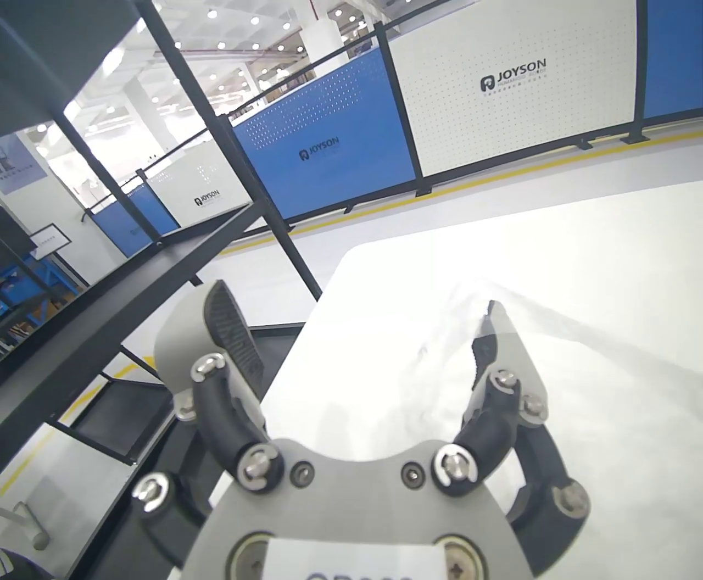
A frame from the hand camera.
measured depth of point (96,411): 1.37 metres
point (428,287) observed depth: 0.29 metres
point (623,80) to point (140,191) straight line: 4.43 metres
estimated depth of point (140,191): 2.88 metres
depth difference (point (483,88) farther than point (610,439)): 1.57 metres
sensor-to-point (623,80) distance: 1.45 metres
